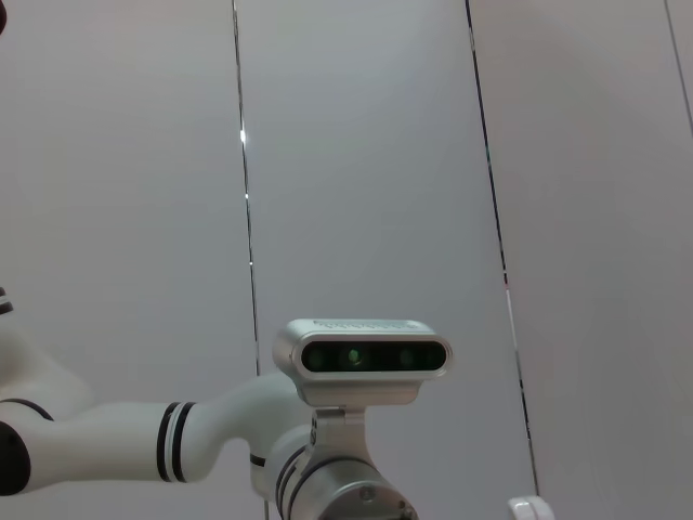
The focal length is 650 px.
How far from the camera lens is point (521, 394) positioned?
101.6cm

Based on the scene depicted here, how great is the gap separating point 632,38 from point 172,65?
63.3 cm

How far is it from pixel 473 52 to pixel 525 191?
0.924 ft

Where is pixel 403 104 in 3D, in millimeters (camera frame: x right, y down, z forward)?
(80, -254, 1064)

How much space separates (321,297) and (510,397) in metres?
0.33

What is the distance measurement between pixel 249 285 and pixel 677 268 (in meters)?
0.55

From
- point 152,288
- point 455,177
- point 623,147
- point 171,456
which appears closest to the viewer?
point 171,456

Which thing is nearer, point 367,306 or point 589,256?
point 589,256

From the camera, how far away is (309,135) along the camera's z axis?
101.5 centimetres

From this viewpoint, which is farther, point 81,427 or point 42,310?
point 42,310

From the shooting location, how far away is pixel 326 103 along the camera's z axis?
3.388ft

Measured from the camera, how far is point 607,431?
0.84 metres

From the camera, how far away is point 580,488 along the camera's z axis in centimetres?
90.0

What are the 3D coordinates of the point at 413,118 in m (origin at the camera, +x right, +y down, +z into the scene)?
(0.096, -0.231, 1.064)

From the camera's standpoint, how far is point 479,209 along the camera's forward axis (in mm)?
1061

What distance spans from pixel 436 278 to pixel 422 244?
0.192ft

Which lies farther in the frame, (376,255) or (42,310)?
(376,255)

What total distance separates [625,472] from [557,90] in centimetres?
50.8

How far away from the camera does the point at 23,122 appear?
913mm

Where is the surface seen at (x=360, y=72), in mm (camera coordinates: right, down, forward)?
(10, -304, 1057)

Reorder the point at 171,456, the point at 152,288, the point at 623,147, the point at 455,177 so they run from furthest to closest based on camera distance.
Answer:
the point at 455,177 → the point at 152,288 → the point at 623,147 → the point at 171,456

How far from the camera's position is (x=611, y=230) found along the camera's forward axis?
2.688 feet

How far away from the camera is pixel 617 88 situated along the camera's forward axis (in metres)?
0.80
